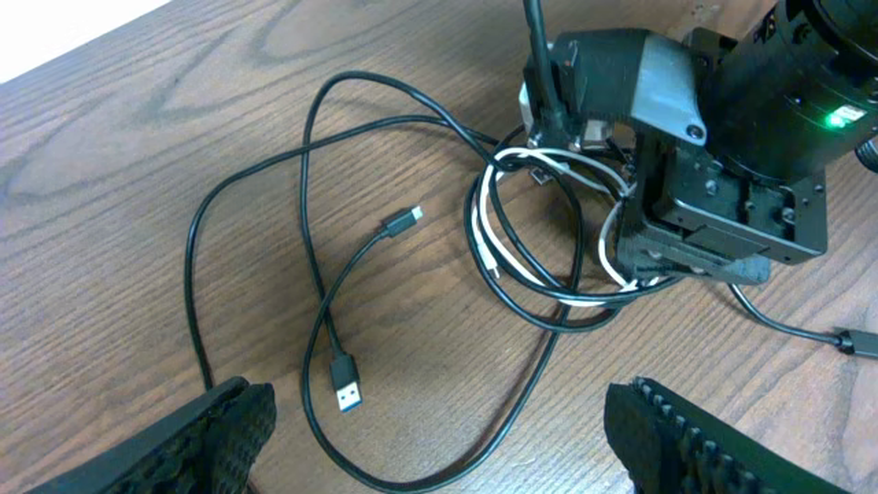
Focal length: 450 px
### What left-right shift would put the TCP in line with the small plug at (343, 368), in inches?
left 2.2 inches

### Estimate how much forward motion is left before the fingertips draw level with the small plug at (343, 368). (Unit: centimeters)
12.6 centimeters

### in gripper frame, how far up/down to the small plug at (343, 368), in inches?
down 4.0 inches

